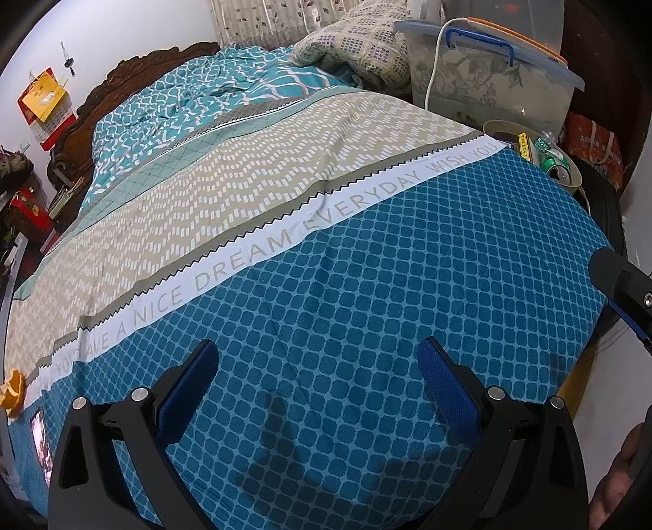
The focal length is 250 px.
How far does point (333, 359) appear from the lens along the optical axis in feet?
0.505

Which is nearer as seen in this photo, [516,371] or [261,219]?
[516,371]

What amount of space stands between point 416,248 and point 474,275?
0.053m

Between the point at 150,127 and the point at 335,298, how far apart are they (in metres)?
1.318

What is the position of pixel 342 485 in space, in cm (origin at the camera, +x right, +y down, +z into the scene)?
(1.3, 12.3, 10.8)

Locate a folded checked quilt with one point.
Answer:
(355,45)

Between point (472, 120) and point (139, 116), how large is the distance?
5.748ft

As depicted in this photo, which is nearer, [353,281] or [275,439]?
[275,439]

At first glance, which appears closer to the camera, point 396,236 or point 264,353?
point 264,353

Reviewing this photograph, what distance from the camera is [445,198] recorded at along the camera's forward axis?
0.219 meters

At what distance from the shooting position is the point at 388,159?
27.1cm

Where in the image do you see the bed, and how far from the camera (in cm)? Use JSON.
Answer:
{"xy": [367, 285], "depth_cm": 18.0}

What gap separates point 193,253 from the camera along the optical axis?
0.234 meters

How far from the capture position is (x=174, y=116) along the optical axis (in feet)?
2.612

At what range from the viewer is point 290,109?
0.449 metres

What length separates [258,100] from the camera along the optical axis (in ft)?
1.725

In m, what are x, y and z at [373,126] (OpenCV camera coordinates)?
(0.082, -0.231, 0.336)

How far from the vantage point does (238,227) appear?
24.2 centimetres

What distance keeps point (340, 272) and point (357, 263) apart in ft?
0.052
